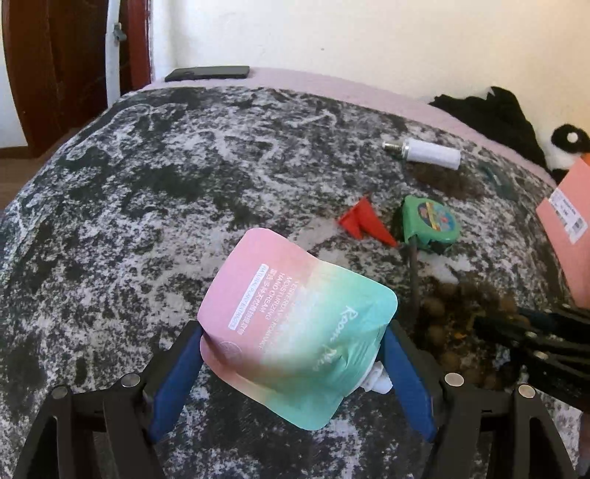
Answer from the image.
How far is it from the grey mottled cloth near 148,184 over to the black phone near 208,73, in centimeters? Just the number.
31.9

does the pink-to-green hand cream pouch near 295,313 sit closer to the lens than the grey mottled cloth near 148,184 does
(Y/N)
Y

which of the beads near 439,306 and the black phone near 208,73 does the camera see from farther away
black phone

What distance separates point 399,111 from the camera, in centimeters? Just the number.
37.1

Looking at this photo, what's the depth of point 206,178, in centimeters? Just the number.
21.3

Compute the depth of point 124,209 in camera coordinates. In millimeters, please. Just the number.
185

